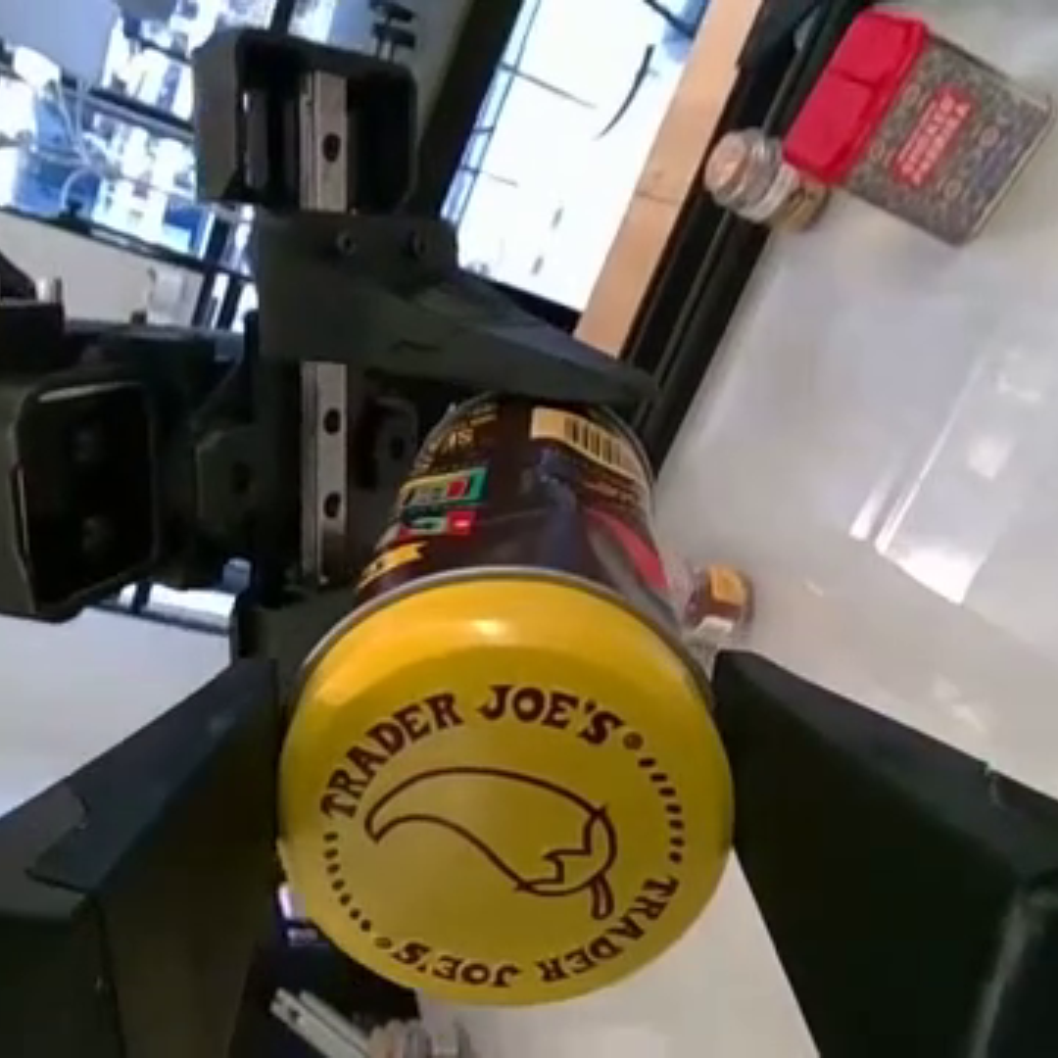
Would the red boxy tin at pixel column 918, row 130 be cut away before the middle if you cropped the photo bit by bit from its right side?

Yes

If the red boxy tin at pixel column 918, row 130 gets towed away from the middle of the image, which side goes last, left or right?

Left

